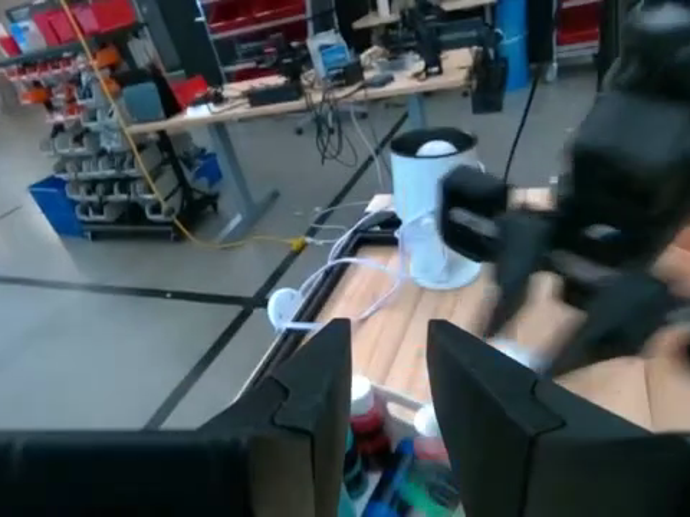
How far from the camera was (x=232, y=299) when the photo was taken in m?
2.307

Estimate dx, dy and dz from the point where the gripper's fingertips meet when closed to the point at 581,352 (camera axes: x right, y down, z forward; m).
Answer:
(0.095, 0.022, 0.097)

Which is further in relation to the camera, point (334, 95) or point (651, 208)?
point (334, 95)

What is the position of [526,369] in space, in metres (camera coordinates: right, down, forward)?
(0.030, 0.018, 0.075)

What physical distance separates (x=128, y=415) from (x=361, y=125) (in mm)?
2914

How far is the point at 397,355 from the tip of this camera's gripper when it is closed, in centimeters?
44.9

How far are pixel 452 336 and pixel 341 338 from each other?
22 mm

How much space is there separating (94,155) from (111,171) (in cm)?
17.9

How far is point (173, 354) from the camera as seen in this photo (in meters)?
2.048

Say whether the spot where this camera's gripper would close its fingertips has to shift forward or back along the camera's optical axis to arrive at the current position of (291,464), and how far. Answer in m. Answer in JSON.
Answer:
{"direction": "back", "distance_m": 0.059}

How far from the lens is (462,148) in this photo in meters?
0.555

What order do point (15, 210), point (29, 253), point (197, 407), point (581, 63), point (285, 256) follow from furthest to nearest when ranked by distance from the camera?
point (15, 210), point (581, 63), point (29, 253), point (285, 256), point (197, 407)

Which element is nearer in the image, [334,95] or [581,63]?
[334,95]

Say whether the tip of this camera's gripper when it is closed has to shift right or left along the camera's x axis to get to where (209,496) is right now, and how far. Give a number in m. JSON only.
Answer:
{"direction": "left", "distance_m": 0.021}

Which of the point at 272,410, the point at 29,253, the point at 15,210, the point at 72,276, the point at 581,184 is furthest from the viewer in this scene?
the point at 15,210

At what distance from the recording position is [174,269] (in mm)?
2711

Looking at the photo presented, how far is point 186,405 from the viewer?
1.755 m

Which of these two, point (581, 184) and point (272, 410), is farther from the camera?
point (581, 184)

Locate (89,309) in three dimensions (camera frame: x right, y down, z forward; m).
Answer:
(-1.392, 0.279, 2.532)

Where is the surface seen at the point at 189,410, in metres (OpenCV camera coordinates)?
(-0.585, 0.569, 1.738)

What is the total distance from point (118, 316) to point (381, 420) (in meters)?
2.347

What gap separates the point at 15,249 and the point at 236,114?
8.154ft

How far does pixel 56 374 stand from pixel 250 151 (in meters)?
2.638

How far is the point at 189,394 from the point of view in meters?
1.806

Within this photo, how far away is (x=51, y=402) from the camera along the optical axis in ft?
6.418

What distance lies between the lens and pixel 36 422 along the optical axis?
1865mm

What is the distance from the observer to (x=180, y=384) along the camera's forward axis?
186.5 cm
